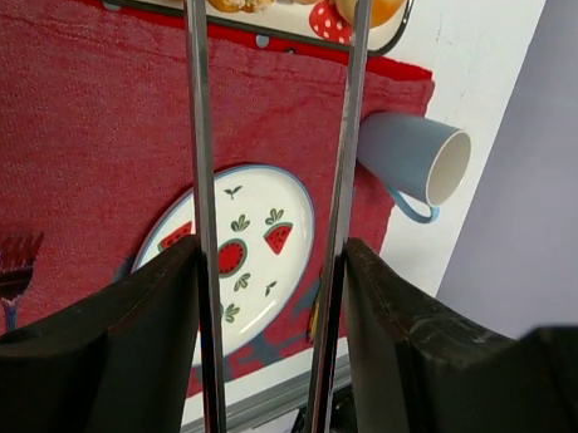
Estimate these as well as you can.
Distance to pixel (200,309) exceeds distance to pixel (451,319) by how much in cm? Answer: around 6 cm
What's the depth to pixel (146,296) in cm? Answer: around 10 cm
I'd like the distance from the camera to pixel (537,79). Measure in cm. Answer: around 83 cm
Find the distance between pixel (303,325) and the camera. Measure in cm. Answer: around 62 cm
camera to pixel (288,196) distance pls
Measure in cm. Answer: around 49 cm
